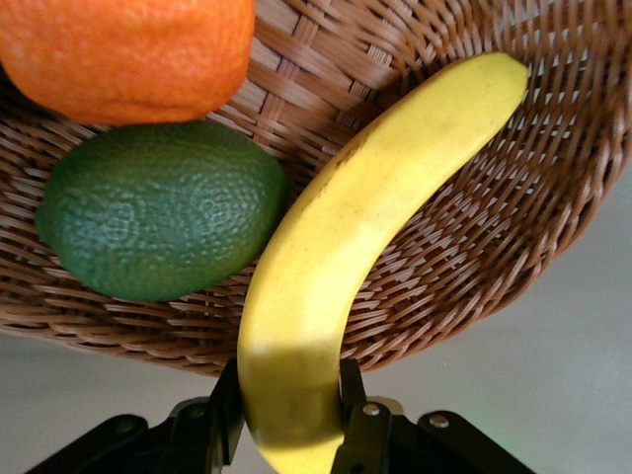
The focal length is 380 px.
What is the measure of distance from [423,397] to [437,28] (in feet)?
0.86

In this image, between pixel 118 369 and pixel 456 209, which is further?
pixel 118 369

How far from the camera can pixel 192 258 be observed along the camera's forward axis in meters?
0.13

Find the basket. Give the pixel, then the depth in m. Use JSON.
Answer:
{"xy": [494, 248], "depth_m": 0.167}

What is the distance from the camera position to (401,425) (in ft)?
0.37

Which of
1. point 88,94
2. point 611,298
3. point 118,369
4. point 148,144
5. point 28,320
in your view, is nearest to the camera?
point 88,94

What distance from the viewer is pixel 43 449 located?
259 millimetres

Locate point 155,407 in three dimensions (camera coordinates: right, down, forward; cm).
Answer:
(-11.1, 11.5, 25.8)

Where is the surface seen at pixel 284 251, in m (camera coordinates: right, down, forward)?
(-0.011, 0.004, 0.127)

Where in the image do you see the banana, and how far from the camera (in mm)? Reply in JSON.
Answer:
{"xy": [355, 238], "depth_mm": 127}

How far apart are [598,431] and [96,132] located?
1.604 ft

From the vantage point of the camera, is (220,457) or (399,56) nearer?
(220,457)

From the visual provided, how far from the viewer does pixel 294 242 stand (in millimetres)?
126

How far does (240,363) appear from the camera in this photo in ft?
0.43

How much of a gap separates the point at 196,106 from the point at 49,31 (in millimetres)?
38

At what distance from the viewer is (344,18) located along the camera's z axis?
153 millimetres

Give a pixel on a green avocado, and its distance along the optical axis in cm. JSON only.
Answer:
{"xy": [159, 211], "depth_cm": 11.9}

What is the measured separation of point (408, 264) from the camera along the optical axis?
7.24 inches

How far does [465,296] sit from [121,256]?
0.14 meters

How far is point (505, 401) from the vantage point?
326mm
